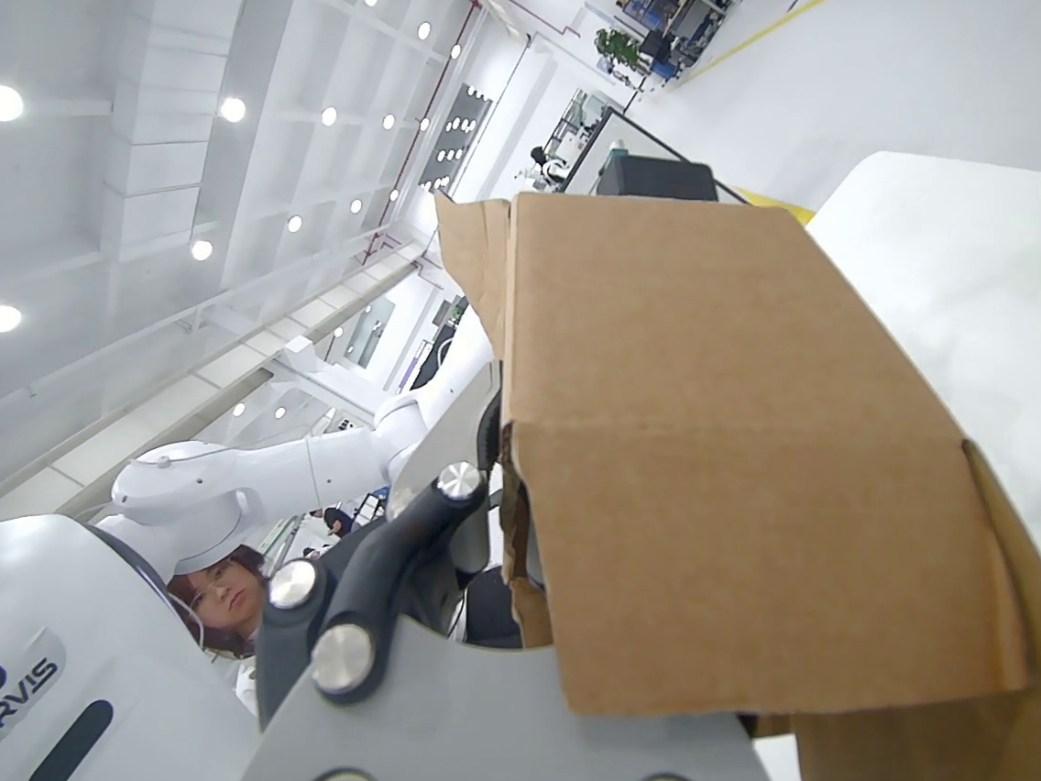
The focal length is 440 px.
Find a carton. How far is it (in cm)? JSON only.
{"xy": [765, 522], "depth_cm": 6.2}
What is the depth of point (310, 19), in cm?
411.6
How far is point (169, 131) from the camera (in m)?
3.57
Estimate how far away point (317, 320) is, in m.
5.76
